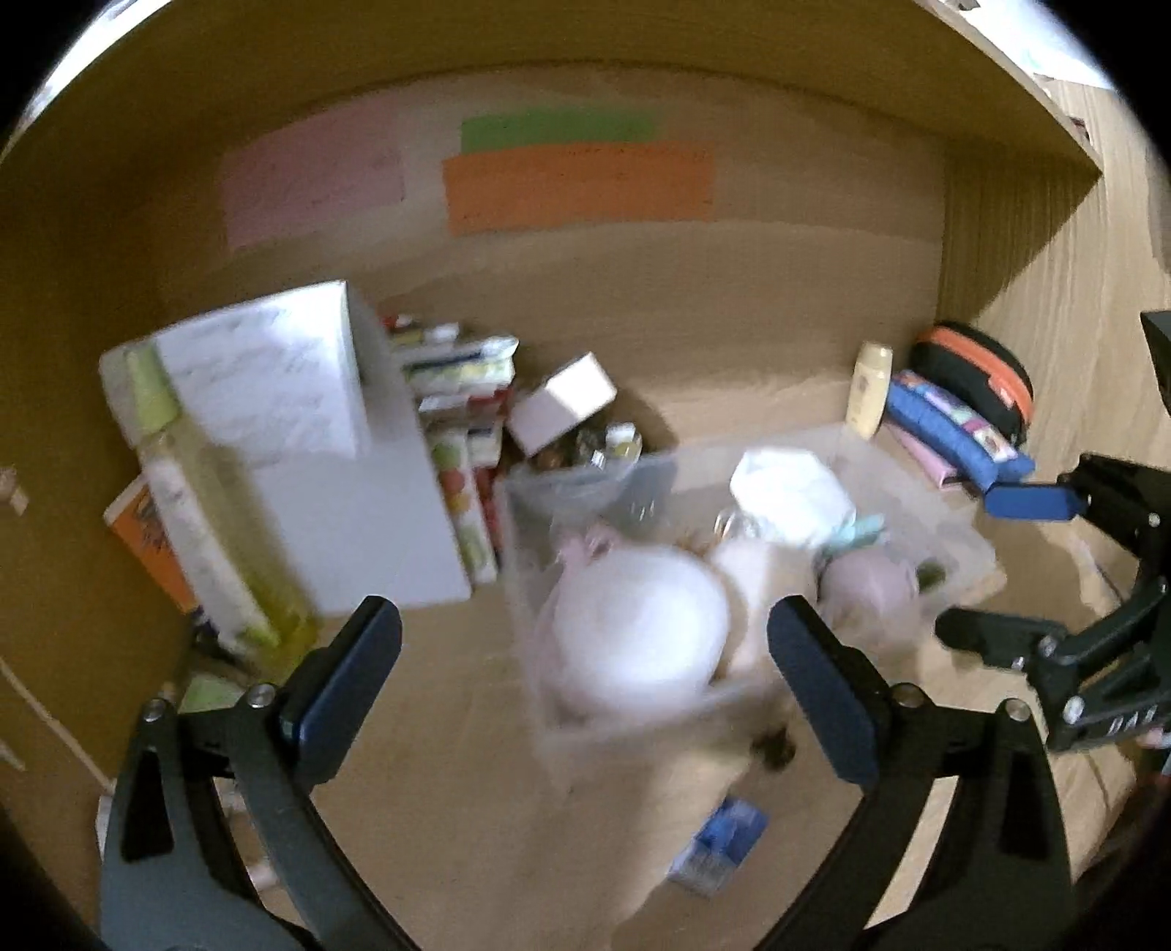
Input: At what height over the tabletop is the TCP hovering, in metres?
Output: Roughly 0.120 metres
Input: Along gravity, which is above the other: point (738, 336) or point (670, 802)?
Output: Point (738, 336)
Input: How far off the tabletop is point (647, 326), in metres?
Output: Roughly 0.122 metres
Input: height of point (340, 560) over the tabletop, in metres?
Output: Roughly 0.047 metres
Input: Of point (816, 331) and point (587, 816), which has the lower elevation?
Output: Point (587, 816)
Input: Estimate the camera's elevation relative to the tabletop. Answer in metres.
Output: Roughly 0.221 metres
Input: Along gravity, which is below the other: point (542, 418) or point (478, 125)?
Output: Point (542, 418)
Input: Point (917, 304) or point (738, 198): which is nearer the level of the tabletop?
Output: Point (917, 304)
